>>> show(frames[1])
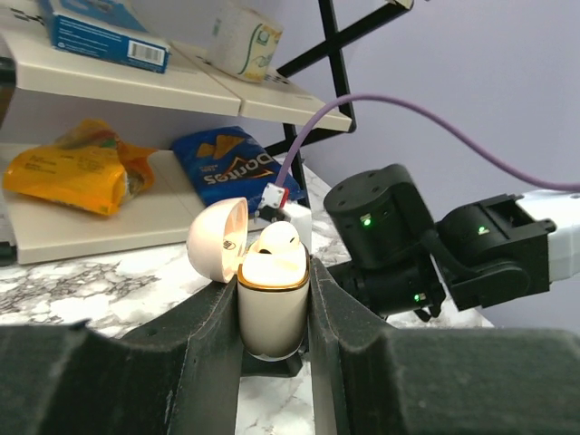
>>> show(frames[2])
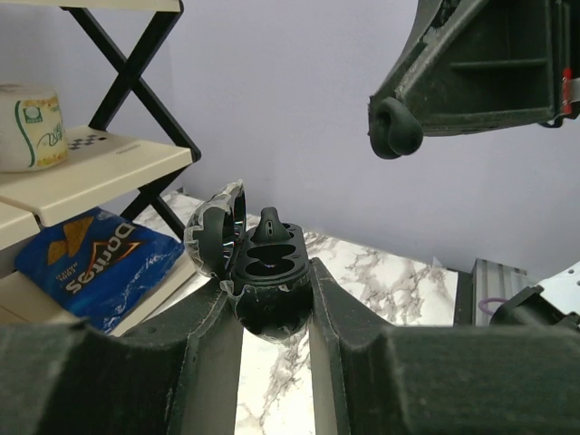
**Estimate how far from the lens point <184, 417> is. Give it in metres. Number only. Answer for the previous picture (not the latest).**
0.064

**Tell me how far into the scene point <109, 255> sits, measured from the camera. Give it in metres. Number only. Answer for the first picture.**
0.468

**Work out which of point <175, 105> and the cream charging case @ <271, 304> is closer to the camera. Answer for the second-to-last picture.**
cream charging case @ <271, 304>

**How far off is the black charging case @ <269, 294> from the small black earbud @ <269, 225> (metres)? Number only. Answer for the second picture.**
0.037

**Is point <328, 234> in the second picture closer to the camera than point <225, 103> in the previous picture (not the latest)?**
no

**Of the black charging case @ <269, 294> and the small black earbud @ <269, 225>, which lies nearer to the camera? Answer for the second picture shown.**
black charging case

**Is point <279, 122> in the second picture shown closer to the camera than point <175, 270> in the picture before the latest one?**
no

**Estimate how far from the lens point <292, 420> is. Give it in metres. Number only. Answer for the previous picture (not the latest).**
0.381

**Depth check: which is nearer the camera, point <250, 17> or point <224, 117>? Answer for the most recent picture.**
point <250, 17>

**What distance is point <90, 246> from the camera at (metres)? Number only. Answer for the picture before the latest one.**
0.441

